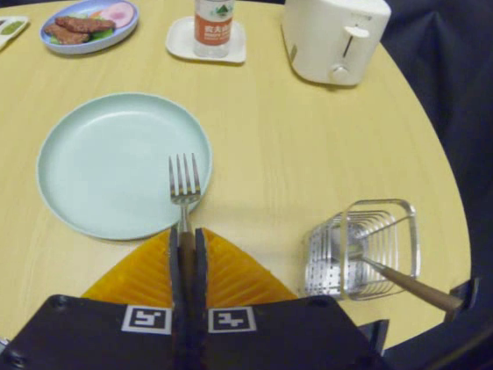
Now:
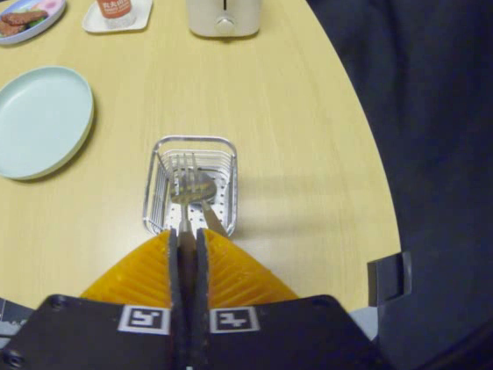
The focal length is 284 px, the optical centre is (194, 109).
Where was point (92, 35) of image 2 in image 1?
[179, 60]
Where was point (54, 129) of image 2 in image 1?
[151, 174]
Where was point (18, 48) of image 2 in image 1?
[80, 61]
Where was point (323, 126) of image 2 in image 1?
[421, 180]
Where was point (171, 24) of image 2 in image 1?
[270, 61]
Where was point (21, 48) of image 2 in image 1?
[83, 61]
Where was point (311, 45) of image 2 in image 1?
[401, 98]
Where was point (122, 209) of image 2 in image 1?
hidden
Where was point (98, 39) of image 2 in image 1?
[187, 67]
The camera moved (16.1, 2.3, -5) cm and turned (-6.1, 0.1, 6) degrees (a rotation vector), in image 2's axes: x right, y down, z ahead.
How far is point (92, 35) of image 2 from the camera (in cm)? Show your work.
Same point in image 1: (179, 60)
Lens distortion: too large to triangulate
Depth: about 51.3 cm
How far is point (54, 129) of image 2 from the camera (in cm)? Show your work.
Same point in image 1: (151, 174)
Lens distortion: too large to triangulate
Depth: about 37.8 cm
